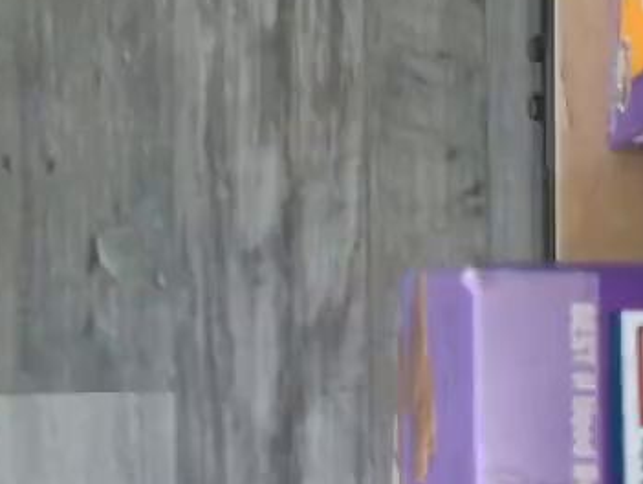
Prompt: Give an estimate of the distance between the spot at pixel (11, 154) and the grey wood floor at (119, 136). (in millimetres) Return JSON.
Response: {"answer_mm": 42}

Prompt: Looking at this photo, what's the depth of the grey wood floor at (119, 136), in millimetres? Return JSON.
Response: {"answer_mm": 432}

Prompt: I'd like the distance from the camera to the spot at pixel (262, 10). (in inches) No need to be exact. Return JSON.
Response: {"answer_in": 17}

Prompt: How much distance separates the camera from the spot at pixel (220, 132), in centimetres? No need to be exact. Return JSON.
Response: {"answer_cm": 43}

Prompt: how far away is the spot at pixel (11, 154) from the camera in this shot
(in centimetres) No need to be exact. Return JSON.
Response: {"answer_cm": 43}

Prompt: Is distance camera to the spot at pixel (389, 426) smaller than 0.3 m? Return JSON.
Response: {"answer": false}

